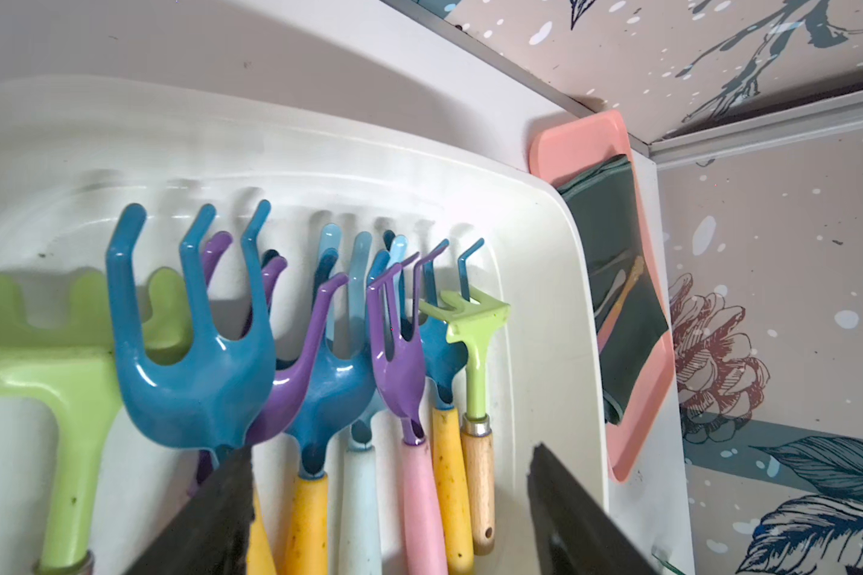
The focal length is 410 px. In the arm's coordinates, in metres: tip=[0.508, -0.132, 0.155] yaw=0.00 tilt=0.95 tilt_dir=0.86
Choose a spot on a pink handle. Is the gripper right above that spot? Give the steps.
Pink handle: at (424, 539)
Going straight down, the gripper lands at: (220, 398)
Gap right in the picture ≈ 0.127 m
Gap up in the picture ≈ -0.089 m
Picture right, in the arm's axes = (cos(yaw), sin(yaw)) = (cos(0.00), sin(0.00)) = (1.000, 0.000)
Picture up, in the arm's axes = (-sin(yaw), cos(yaw)) = (0.000, 1.000)
Move = gap right × picture right + gap up × picture up = 0.127 × (1.000, 0.000) + (-0.089) × (0.000, 1.000) = (0.127, -0.089) m
Goal = tip + move = (0.508, -0.132) + (0.127, -0.089) = (0.635, -0.221) m
Length of the move = √(0.127² + (-0.089)²) = 0.155 m
Lined up (within 0.02 m)? 0.155 ≥ 0.02, so no
